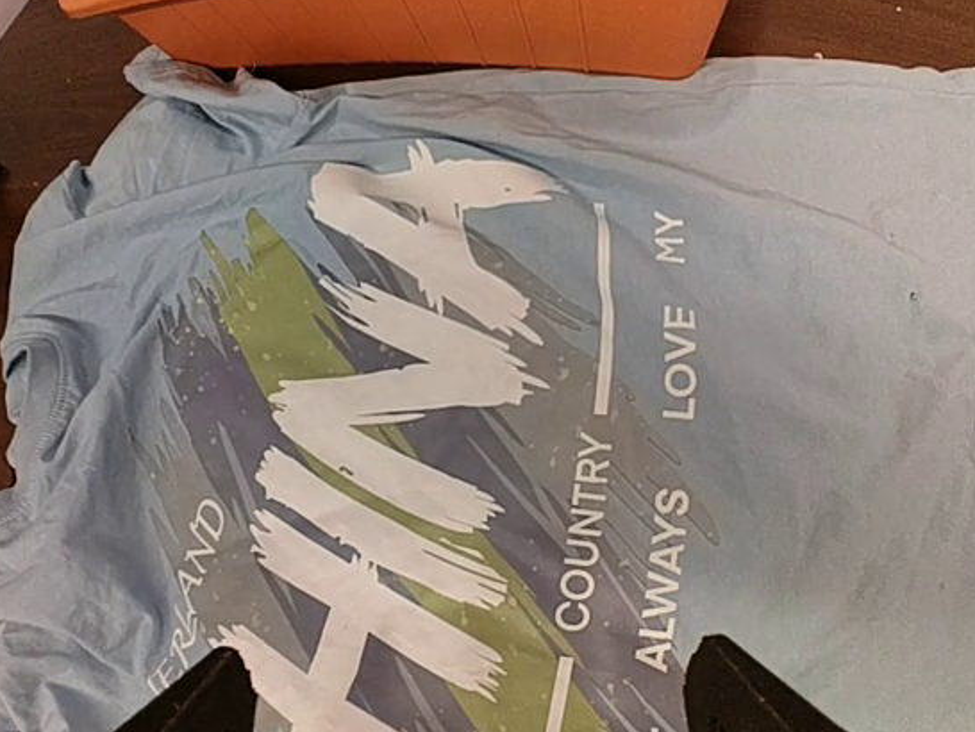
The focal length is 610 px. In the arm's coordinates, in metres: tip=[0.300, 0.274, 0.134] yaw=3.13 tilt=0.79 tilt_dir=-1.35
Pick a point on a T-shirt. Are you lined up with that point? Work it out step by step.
T-shirt: at (456, 395)
Going straight down, the gripper lands at: (547, 620)
Gap right in the image ≈ -0.032 m
Gap up in the image ≈ 0.087 m
Image right, in the arm's axes = (cos(yaw), sin(yaw)) = (cos(3.13), sin(3.13)) = (-1.000, 0.012)
Image up, in the arm's axes = (-sin(yaw), cos(yaw)) = (-0.012, -1.000)
Move = gap right · image right + gap up · image up = -0.032 · (-1.000, 0.012) + 0.087 · (-0.012, -1.000) = (0.031, -0.087) m
Goal = tip + move = (0.300, 0.274) + (0.031, -0.087) = (0.331, 0.187) m
Distance to move = √(0.031² + (-0.087)²) = 0.092 m
Lined up (within 0.02 m)? 0.092 ≥ 0.02, so no
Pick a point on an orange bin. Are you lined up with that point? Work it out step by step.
Orange bin: at (586, 2)
Going straight down, the gripper lands at: (547, 620)
Gap right in the image ≈ 0.040 m
Gap up in the image ≈ 0.225 m
Image right, in the arm's axes = (cos(yaw), sin(yaw)) = (cos(3.13), sin(3.13)) = (-1.000, 0.012)
Image up, in the arm's axes = (-sin(yaw), cos(yaw)) = (-0.012, -1.000)
Move = gap right · image right + gap up · image up = 0.040 · (-1.000, 0.012) + 0.225 · (-0.012, -1.000) = (-0.043, -0.225) m
Goal = tip + move = (0.300, 0.274) + (-0.043, -0.225) = (0.257, 0.049) m
Distance to move = √((-0.043)² + (-0.225)²) = 0.229 m
Lined up (within 0.02 m)? 0.229 ≥ 0.02, so no
